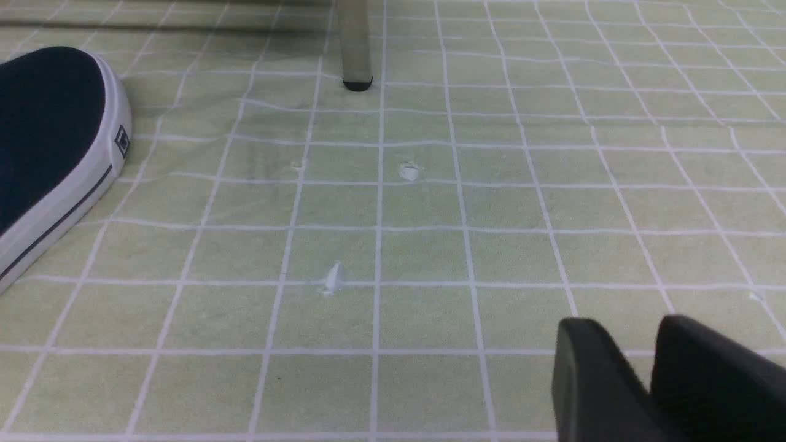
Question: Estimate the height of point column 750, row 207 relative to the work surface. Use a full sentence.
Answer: Relative to the work surface, the height of point column 750, row 207 is 0.0 cm.

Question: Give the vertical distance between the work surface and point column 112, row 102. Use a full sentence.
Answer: Measured up from the work surface, point column 112, row 102 is at 3.5 cm.

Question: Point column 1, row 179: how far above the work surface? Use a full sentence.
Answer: Measured up from the work surface, point column 1, row 179 is at 3.3 cm.

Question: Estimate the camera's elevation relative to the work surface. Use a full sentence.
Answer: The camera is 21.7 cm above the work surface.

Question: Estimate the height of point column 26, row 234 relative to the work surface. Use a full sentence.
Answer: Relative to the work surface, the height of point column 26, row 234 is 2.2 cm.

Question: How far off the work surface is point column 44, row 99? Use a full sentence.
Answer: Relative to the work surface, the height of point column 44, row 99 is 3.7 cm.

